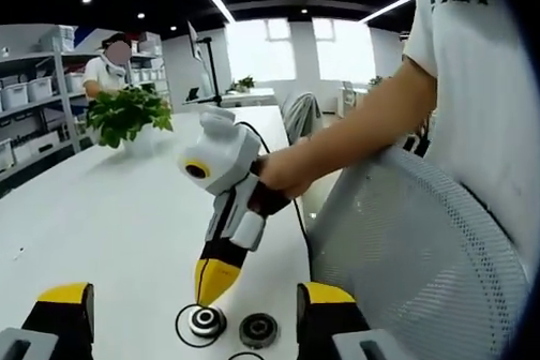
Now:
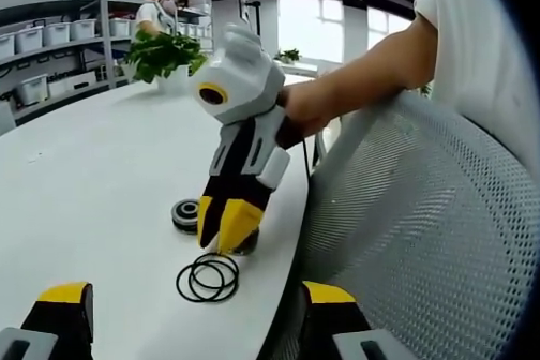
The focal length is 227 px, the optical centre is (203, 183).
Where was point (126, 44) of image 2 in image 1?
[84, 99]
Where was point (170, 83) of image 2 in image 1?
[137, 144]
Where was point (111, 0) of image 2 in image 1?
[65, 54]
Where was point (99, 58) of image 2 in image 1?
[59, 116]
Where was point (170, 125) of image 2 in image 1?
[150, 201]
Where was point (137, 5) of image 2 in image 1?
[89, 57]
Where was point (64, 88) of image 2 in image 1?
[29, 152]
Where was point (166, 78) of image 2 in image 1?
[132, 141]
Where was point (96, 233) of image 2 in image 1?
[117, 351]
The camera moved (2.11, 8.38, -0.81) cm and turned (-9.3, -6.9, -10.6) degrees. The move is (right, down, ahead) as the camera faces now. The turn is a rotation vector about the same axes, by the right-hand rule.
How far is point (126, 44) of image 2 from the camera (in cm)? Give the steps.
Match in image 1: (84, 99)
Lens distortion: too large to triangulate
Estimated depth ≈ 271.4 cm
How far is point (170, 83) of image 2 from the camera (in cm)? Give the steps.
Match in image 1: (137, 144)
Lens distortion: too large to triangulate
Estimated depth ≈ 89.4 cm
